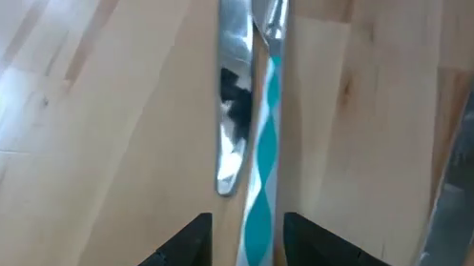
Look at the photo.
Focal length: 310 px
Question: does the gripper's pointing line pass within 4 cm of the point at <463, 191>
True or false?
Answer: false

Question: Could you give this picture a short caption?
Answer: Gripper above slender metal and teal-patterned items

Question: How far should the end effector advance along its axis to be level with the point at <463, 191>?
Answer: roughly 0.7 cm

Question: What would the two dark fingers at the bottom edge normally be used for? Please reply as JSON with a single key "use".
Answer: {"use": "gripping and picking up objects"}

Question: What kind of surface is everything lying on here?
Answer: A light wooden surface

